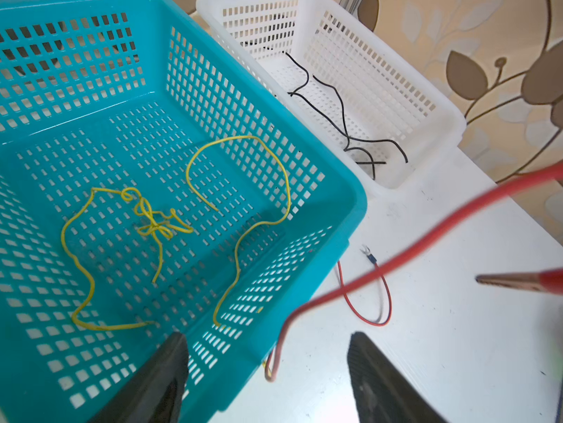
the blue basket seen at (83, 94) left or right of hand - left
the white basket seen at (397, 108) left or right of hand - right
wrist cam up-down from the tool axis to the blue basket seen at (83, 94) - 7.8cm up
gripper approach offset of the white basket seen at (397, 108) - 36.5cm
gripper approach offset of the blue basket seen at (83, 94) - 25.0cm
